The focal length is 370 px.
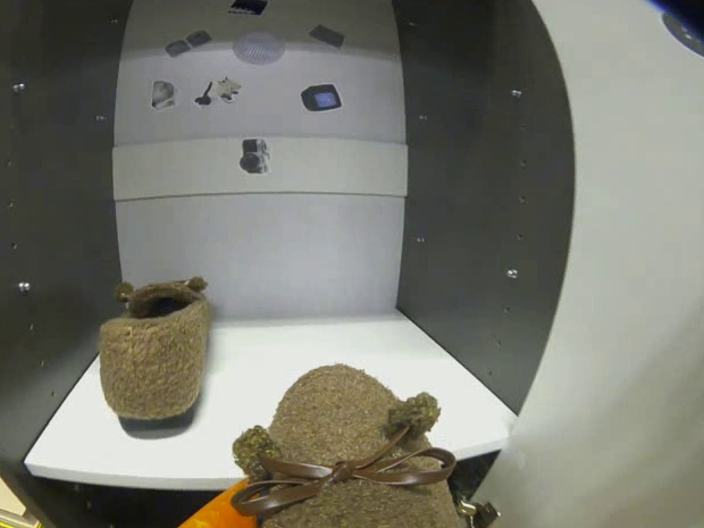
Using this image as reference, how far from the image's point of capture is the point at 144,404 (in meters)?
0.165

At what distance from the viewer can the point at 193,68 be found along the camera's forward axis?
0.353 metres

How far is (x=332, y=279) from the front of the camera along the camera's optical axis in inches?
17.46

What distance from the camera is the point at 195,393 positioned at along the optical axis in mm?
196

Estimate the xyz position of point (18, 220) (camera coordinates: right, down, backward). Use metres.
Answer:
(-0.206, -0.044, -0.165)

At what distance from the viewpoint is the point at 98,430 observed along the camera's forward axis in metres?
0.175

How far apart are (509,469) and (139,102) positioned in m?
0.525

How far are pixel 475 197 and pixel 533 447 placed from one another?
0.758 feet

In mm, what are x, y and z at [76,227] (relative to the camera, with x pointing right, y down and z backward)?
(-230, -46, -254)

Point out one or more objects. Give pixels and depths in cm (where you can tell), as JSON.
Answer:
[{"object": "dark brown ribbon bow", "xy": [338, 474]}, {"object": "hinge", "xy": [482, 514], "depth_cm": 20.9}, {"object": "cabinet door", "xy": [675, 295]}, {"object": "open shoe cabinet", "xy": [15, 237], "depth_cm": 16.2}]

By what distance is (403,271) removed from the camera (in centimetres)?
45.9

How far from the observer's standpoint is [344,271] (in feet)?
1.464

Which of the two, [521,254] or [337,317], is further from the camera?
[337,317]

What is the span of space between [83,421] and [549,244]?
346 millimetres

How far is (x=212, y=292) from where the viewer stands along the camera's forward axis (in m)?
0.403

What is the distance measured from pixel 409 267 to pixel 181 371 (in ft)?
1.024

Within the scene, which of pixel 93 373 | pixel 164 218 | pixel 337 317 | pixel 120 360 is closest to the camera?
pixel 120 360

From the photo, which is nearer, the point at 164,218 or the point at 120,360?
the point at 120,360
